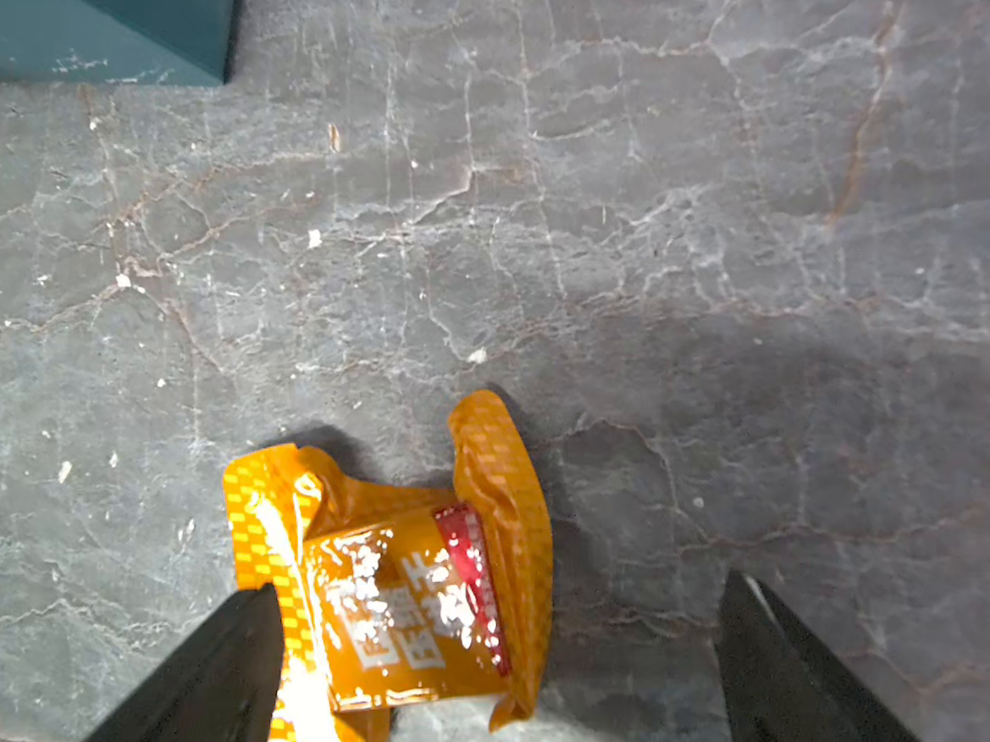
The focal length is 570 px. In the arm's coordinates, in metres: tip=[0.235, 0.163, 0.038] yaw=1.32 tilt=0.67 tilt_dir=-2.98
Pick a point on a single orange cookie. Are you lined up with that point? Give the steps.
Single orange cookie: pixel (403, 585)
Spot straight below the gripper: (514, 609)
Error right in the image ≈ -0.021 m
Error up in the image ≈ 0.003 m
Image right, in the arm's axes = (cos(yaw), sin(yaw)) = (cos(1.32), sin(1.32)) = (0.248, 0.969)
Image up, in the arm's axes = (-sin(yaw), cos(yaw)) = (-0.969, 0.248)
Move = error right · image right + error up · image up = -0.021 · (0.248, 0.969) + 0.003 · (-0.969, 0.248) = (-0.008, -0.020) m
New position = tip + move = (0.235, 0.163) + (-0.008, -0.020) = (0.227, 0.143) m
Distance to move = √((-0.008)² + (-0.020)²) = 0.022 m
Lined up (within 0.02 m)? 0.022 ≥ 0.02, so no
